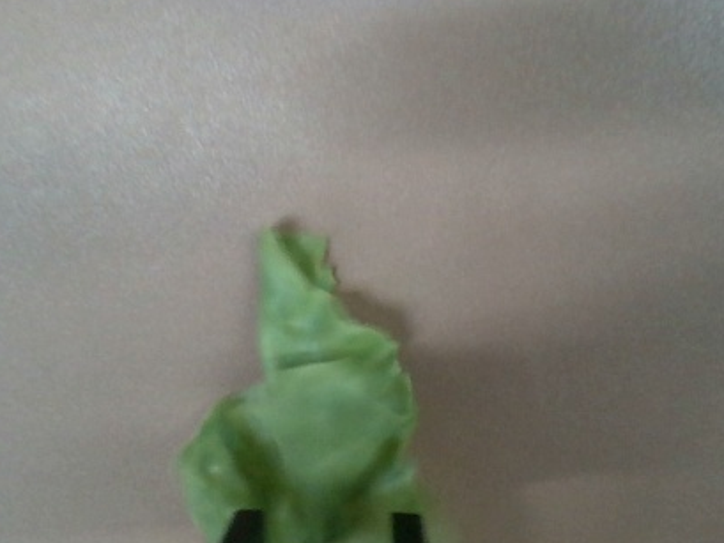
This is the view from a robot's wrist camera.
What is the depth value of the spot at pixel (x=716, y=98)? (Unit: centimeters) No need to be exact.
Looking through the camera, the spot at pixel (x=716, y=98) is about 17 cm away.
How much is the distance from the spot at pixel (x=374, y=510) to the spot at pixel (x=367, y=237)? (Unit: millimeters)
The estimated distance from the spot at pixel (x=367, y=237) to the spot at pixel (x=374, y=510) is 69 mm.
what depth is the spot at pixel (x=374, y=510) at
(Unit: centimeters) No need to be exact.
The estimated depth of the spot at pixel (x=374, y=510) from the camera is 16 cm.
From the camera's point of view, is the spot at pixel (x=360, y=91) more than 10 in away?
No.
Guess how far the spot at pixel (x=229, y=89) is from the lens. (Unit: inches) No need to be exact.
Measured from the camera, the spot at pixel (x=229, y=89) is 7 in away.
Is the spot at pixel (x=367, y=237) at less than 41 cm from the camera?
Yes.
